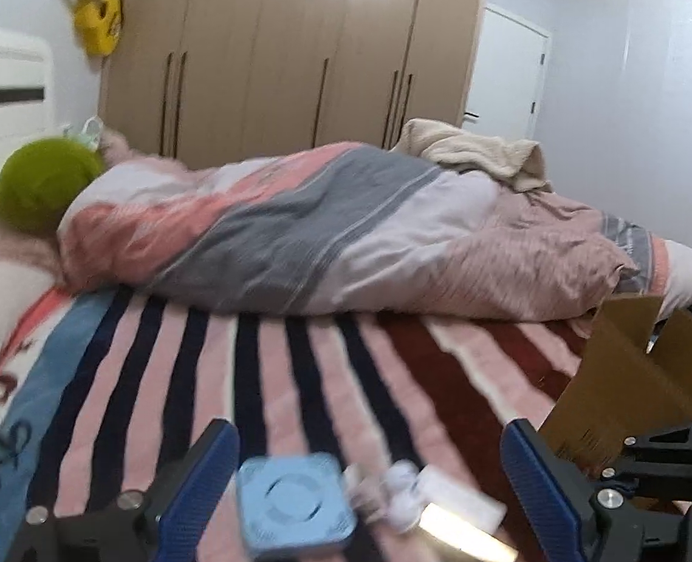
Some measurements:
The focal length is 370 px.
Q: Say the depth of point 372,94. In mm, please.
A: ~1933 millimetres.
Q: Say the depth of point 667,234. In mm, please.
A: ~1620 millimetres.
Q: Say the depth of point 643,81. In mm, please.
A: ~1622 millimetres.
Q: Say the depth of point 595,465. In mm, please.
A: ~232 millimetres.
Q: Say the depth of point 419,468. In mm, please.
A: ~298 millimetres.
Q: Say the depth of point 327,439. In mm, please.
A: ~323 millimetres.
